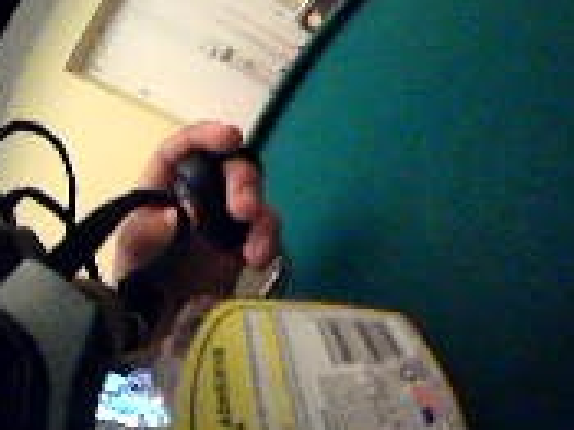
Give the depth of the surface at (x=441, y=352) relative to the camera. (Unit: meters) 0.110 meters.
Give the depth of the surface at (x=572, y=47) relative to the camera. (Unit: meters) 0.071 meters.
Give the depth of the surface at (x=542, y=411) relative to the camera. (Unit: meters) 0.052 meters.
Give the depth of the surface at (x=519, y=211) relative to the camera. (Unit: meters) 0.093 meters.
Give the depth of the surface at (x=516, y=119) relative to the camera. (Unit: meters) 0.104 meters.
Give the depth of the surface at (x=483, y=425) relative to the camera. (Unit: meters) 0.073 meters.
